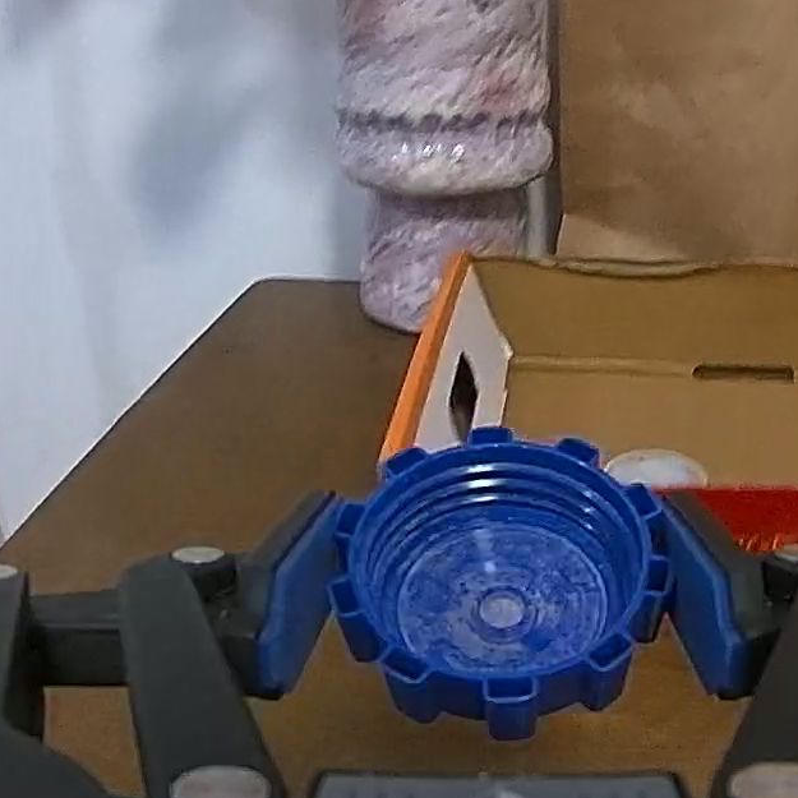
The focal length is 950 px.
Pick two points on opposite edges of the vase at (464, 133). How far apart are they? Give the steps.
Physical size ≈ 12.6 cm
Endpoints: (339, 137), (550, 131)
Size in the image = √((550 − 339)² + (137 − 131)²) = 211 px
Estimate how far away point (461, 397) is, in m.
0.42
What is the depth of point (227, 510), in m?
0.41
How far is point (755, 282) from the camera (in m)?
0.51
